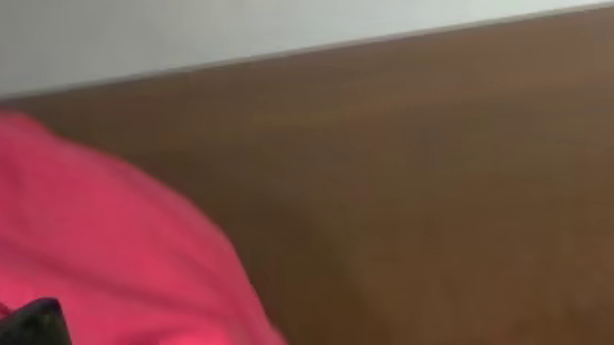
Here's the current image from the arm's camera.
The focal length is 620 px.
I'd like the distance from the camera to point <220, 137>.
49.6 centimeters

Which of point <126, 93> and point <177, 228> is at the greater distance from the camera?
point <126, 93>

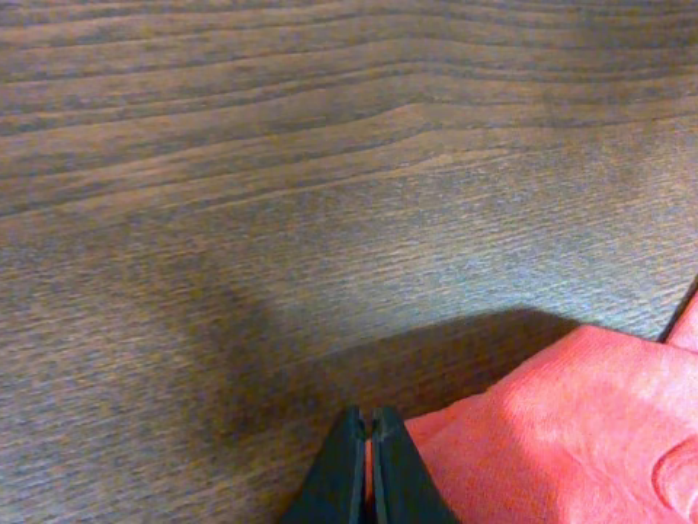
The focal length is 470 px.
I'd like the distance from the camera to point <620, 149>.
14.8 centimeters

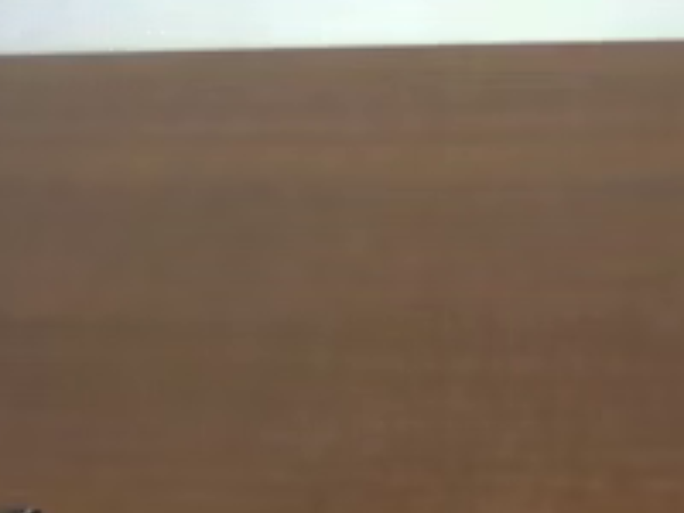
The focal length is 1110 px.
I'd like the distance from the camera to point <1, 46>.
71.1 centimeters

